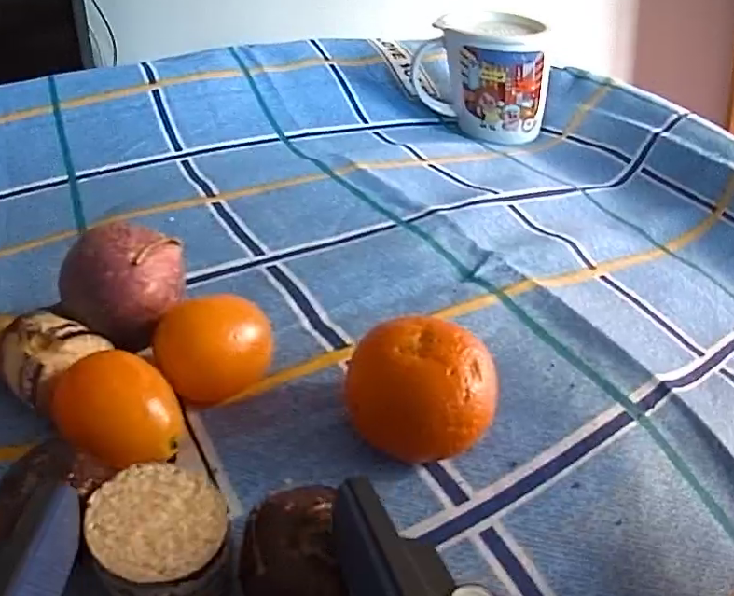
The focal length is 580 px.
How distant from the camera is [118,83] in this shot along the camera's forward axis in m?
0.390

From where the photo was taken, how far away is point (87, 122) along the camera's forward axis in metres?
0.366

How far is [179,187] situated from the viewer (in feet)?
1.074

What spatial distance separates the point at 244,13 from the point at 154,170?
1163 millimetres

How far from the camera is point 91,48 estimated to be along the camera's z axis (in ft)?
4.528

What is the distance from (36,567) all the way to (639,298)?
0.909ft

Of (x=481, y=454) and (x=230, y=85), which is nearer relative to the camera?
(x=481, y=454)

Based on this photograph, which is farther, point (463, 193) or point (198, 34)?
point (198, 34)

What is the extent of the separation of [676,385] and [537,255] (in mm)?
103

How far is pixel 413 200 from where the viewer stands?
0.323m

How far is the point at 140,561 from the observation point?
0.103 metres

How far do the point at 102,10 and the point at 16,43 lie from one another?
30.7 cm

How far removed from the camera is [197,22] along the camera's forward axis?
137.2 cm

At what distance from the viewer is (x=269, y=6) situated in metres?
1.278

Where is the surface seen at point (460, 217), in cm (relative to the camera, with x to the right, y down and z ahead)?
(5.2, -4.3, 30.6)

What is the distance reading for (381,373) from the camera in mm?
161

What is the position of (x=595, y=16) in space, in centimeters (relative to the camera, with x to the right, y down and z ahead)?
(50.2, -56.2, 100.1)

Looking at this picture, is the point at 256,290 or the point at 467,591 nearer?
the point at 467,591

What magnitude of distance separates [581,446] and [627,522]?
32 mm

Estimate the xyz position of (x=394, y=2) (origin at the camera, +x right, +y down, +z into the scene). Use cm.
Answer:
(9.9, -65.7, 116.6)

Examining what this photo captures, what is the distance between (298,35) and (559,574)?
1.372 metres

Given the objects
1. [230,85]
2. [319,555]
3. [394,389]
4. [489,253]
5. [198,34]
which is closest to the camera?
[319,555]

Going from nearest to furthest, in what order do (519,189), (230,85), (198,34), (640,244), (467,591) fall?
(467,591) < (640,244) < (519,189) < (230,85) < (198,34)
